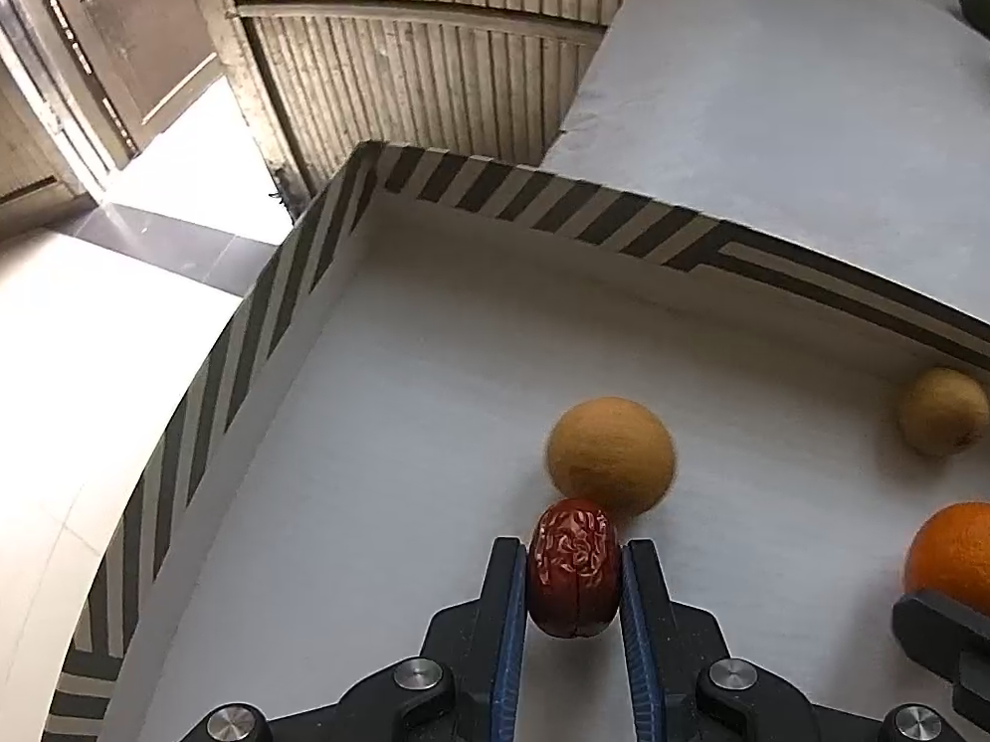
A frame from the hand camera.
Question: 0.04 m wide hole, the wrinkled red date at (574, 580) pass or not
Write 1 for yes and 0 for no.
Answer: 1

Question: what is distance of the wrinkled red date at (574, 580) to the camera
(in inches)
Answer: That's 4.3 in.

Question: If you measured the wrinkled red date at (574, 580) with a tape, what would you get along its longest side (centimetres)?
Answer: Best guess, 2.7 cm.

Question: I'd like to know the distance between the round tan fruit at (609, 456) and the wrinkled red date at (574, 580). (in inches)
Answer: About 1.1 in apart.

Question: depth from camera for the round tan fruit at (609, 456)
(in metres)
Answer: Looks like 0.125 m.

